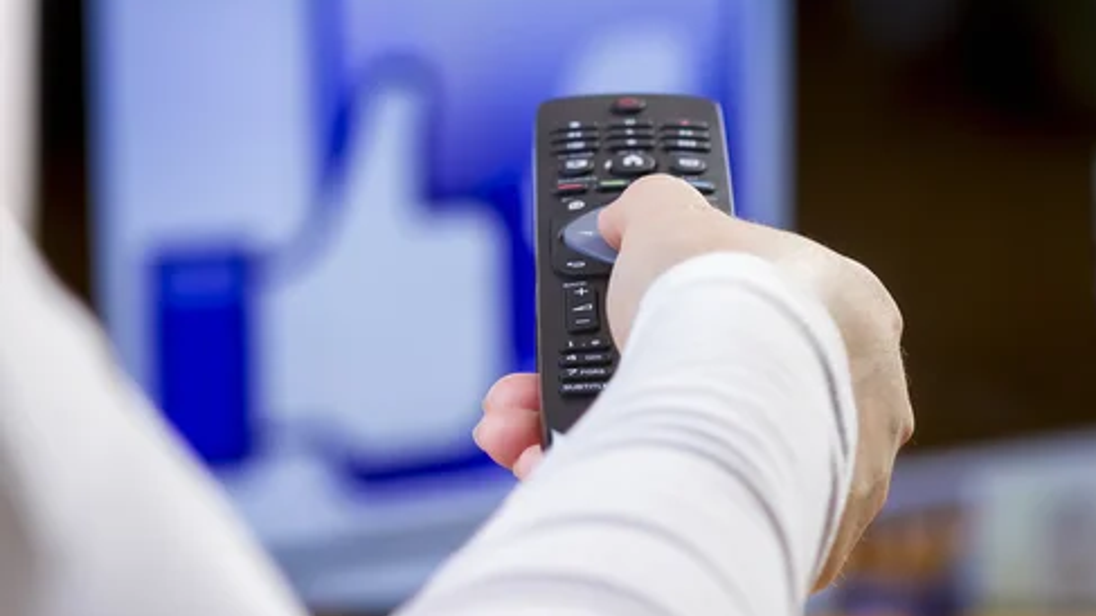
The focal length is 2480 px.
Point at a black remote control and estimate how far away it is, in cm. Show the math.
Position in the image: (570, 221)
Edge pixels: (543, 437), (647, 95)
Size in pixels = √((647 − 543)² + (437 − 95)²) = 357 px
Real size ≈ 9.5 cm
Distance from the camera = focal length × real size ÷ size in pixels = 2480 × 9.5 ÷ 357 = 66.0 cm
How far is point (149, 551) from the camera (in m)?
0.46
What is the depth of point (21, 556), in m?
0.46
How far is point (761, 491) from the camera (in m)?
0.50
